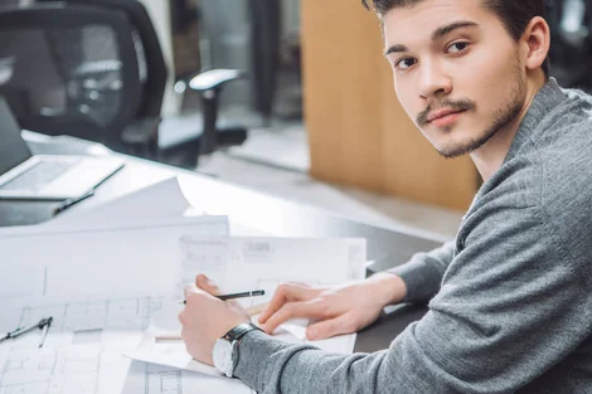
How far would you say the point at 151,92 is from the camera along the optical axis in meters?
2.97

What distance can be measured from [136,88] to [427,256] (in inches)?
69.5

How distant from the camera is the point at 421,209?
3765 mm

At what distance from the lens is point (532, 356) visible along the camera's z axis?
0.85 meters

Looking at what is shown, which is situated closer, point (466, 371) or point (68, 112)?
point (466, 371)

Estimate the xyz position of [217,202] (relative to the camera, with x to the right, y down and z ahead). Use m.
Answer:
(-0.15, 0.01, 1.59)

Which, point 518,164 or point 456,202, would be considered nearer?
point 518,164

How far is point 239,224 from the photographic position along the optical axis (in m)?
1.46

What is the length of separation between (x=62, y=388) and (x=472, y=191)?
286cm

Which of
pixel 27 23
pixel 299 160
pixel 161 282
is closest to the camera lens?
pixel 161 282

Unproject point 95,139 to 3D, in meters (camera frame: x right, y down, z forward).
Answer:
(-0.69, -0.20, 2.84)

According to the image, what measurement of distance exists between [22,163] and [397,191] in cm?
234

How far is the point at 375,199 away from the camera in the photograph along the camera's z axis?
3954 millimetres

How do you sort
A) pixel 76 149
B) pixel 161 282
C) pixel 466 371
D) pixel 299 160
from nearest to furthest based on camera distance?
pixel 466 371 → pixel 161 282 → pixel 76 149 → pixel 299 160

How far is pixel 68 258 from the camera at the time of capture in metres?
1.20

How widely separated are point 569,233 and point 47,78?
2.47 meters

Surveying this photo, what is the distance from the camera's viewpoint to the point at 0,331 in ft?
3.63

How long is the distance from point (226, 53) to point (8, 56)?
240 centimetres

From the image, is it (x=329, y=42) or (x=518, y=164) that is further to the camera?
(x=329, y=42)

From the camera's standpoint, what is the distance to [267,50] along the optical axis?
16.5ft

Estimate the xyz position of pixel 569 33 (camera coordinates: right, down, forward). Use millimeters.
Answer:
(1392, -832, 4137)

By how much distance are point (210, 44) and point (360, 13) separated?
1640mm

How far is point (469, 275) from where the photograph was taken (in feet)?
2.86
